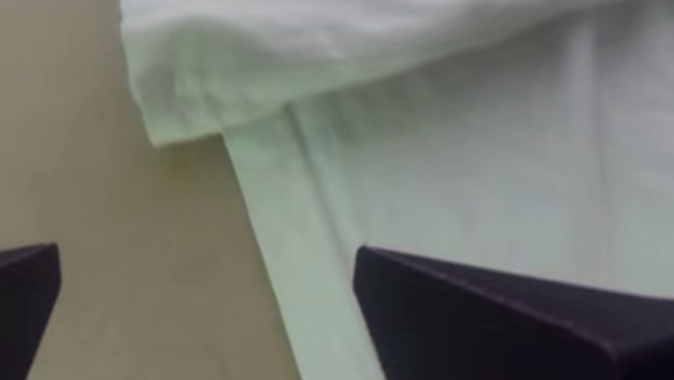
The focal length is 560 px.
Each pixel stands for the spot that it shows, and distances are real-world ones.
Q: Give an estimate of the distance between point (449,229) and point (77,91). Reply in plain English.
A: About 124 millimeters, straight-line.
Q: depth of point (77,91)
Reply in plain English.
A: That's 163 millimeters.
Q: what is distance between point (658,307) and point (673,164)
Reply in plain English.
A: 152 millimeters
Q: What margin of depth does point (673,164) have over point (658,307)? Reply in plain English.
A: 122 millimeters more distance.
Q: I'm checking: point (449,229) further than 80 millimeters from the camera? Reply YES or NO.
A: YES.
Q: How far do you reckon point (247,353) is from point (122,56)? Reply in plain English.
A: It comes to 101 millimeters.
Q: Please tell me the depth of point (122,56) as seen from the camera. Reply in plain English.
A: Depth: 168 millimeters.
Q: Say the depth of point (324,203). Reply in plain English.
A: 164 millimeters from the camera.
